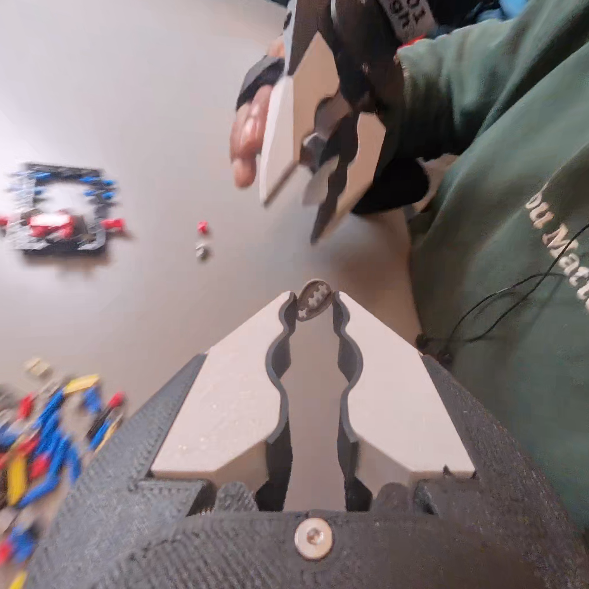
Estimate the distance from the camera to the spot at (530, 206). Use centimetres.
24 centimeters
How far does the spot at (197, 101) lie from the point of view of this shot? Use centimetres.
41 centimeters
I want to know how far the spot at (80, 485) is from the spot at (530, 206). Use centimetres.
31 centimeters
Looking at this photo, what's the depth of the spot at (478, 471)? Use centimetres.
6 centimeters
From the camera, how far is the spot at (80, 485)? Use centimetres.
6 centimeters
How far off is the spot at (186, 173) from whoever took this picture? Use centimetres.
34 centimeters
how far apart the spot at (478, 471) and the spot at (353, 394)
Use centimetres.
3 centimeters
